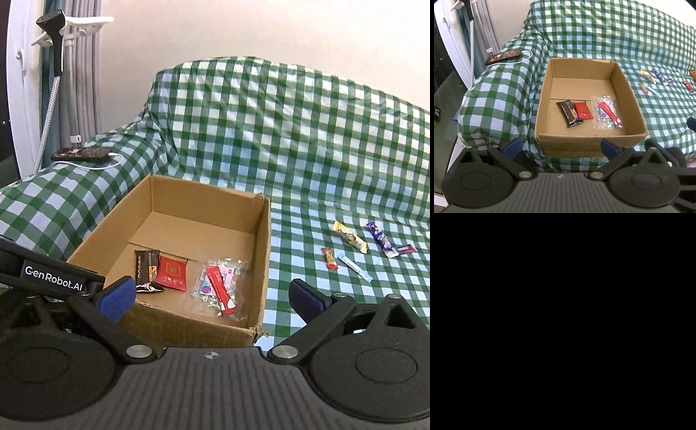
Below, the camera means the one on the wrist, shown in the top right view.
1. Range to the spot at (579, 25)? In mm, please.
Depth: 604 millimetres.
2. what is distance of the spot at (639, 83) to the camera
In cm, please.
That's 55.1 centimetres.
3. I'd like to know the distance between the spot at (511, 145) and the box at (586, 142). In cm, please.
Around 19.9 centimetres.
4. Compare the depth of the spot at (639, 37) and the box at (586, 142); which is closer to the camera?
Going with the box at (586, 142).
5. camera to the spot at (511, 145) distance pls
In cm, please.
11.2 centimetres, roughly.
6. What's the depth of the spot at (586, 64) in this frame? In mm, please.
487 millimetres or so.
